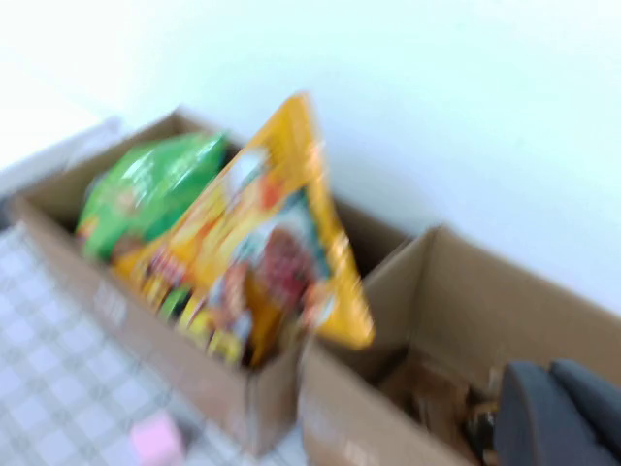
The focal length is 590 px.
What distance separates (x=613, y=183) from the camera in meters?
0.426

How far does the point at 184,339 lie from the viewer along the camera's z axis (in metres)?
0.437

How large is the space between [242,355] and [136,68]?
0.478 metres

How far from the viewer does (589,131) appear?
418mm

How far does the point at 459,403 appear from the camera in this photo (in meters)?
0.528

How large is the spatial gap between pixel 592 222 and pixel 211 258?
28.8cm

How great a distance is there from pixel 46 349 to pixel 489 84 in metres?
0.486

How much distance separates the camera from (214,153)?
1.963 feet

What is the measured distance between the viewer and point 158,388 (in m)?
0.575

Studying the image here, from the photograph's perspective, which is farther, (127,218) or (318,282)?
(127,218)

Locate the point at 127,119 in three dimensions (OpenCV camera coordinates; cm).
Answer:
(-25.0, -17.4, 81.8)

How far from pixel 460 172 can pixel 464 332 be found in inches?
5.62

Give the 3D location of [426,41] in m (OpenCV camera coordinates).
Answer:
(0.092, -0.160, 0.463)

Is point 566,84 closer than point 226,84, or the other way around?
point 566,84

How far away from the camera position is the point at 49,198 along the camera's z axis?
0.570 metres

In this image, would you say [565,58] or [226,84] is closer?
[565,58]

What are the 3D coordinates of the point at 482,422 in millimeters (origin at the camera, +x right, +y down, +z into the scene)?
(147, 150, 502)

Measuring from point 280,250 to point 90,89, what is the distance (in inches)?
22.36

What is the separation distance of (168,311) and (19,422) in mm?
220

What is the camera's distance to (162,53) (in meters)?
0.696

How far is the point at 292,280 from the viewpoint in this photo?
0.413 m
